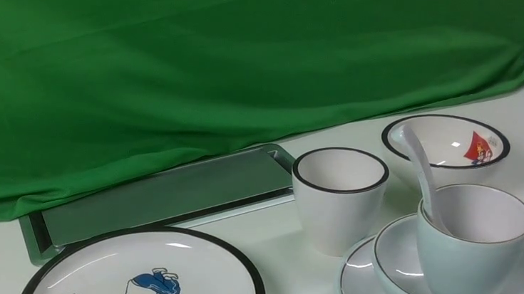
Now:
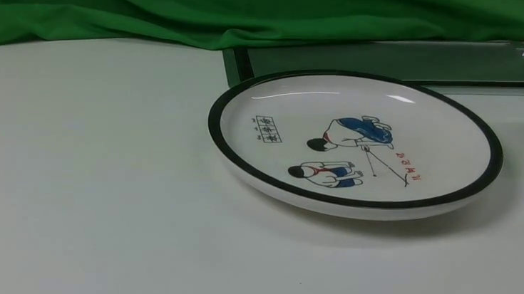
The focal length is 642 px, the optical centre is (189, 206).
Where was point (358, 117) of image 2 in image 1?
[149, 272]
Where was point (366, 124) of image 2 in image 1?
[157, 277]
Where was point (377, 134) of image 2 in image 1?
[167, 286]
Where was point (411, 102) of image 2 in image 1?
[187, 246]
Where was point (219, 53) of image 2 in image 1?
[16, 222]
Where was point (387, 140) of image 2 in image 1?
[176, 292]
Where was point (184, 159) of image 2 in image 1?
out of view
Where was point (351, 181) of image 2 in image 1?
out of view
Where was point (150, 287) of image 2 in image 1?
out of view
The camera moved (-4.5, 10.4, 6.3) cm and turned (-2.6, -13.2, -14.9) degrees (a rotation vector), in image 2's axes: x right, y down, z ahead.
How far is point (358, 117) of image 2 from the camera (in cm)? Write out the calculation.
Match in image 1: (149, 272)
Lens distortion: small
With the camera's turn undone = (149, 272) rotated by (2.6, 13.2, 14.9) degrees = (284, 250)
Disparity in y = 250 - 117 = 133 px
Pixels from centre = 250 - 206 = 44 px
Depth = (focal length * move down - pixels from centre * move ahead) / disparity = (642 * 10.4 - 44 * 6.3) / 133 = (6676.8 - 277.2) / 133 = 6399.6 / 133 = 48.1 cm
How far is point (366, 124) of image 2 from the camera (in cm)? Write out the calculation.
Match in image 1: (157, 277)
Lens distortion: small
With the camera's turn undone = (157, 277) rotated by (2.6, 13.2, 14.9) degrees = (291, 257)
Disparity in y = 257 - 124 = 133 px
Pixels from centre = 257 - 206 = 51 px
Depth = (focal length * move down - pixels from centre * move ahead) / disparity = (642 * 10.4 - 51 * 6.3) / 133 = (6676.8 - 321.3) / 133 = 6355.5 / 133 = 47.8 cm
